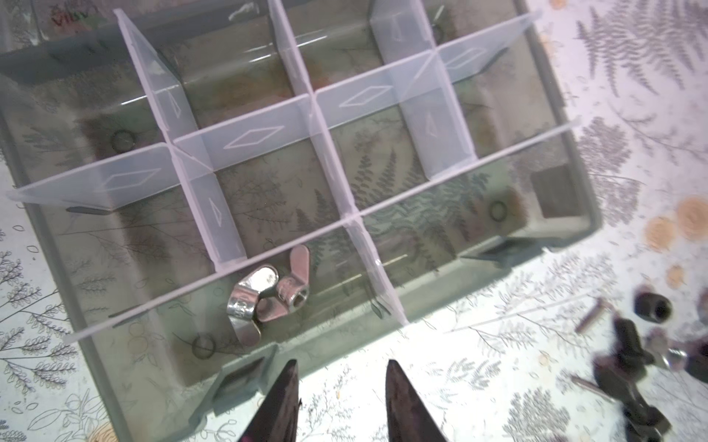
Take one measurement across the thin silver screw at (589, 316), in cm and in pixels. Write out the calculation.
Real size ≈ 3.6 cm
Edge pixels: (575, 328), (608, 302)
Size in the image = √((608 - 575)² + (328 - 302)²) = 42 px
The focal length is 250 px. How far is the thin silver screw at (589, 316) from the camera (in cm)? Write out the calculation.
Depth = focal length · real size / size in the image = 250 · 3.6 / 42 = 21.4 cm
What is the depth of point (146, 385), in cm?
16.3
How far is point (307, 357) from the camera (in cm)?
16.7
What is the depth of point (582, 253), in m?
0.202
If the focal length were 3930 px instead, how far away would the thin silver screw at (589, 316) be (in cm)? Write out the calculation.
Depth = focal length · real size / size in the image = 3930 · 3.6 / 42 = 336.9 cm
